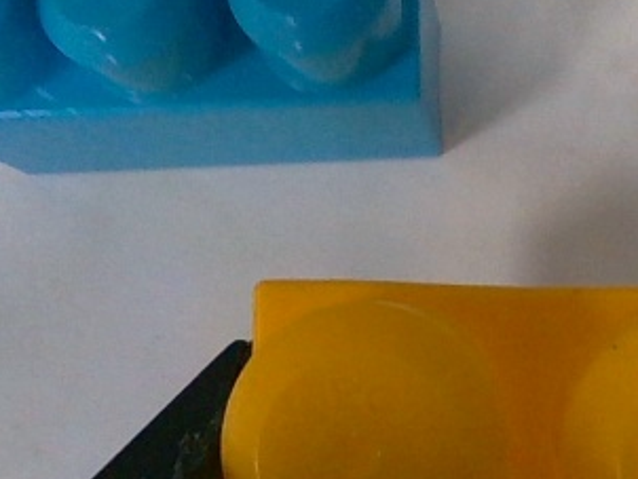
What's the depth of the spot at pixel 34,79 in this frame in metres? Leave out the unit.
0.159
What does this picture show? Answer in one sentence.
It shows a close-up of a blue toy brick and a yellow-orange toy brick on a whitish surface, with a dark piece at the bottom edge.
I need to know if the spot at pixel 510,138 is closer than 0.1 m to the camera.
no
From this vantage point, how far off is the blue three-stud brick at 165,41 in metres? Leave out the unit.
0.139
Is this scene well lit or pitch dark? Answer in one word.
Lit
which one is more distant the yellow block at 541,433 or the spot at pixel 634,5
spot at pixel 634,5
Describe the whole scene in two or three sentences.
A glossy blue studded toy brick sits at the top left on a plain whitish surface, with soft shadows to the right. A yellow-orange studded brick fills the lower right, cut off by the edge of the photo. A dark piece, probably part of the gripper, shows at the bottom beside the yellow brick.
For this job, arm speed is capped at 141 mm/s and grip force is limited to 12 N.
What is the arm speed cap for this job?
141 mm/s
